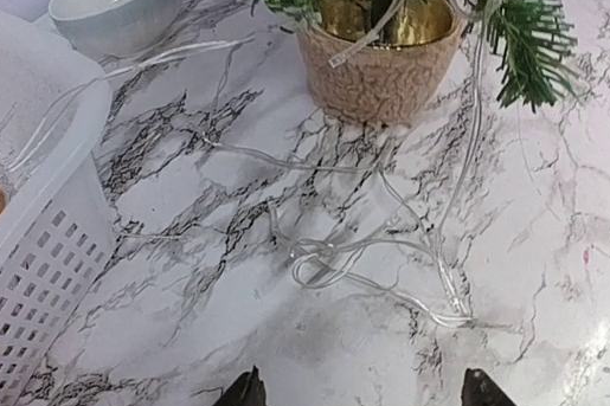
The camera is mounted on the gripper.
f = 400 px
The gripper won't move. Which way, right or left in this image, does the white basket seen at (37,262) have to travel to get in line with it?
Right
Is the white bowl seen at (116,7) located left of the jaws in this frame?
Yep
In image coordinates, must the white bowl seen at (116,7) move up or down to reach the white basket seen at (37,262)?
Down
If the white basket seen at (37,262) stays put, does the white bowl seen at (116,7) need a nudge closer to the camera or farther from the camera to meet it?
Closer
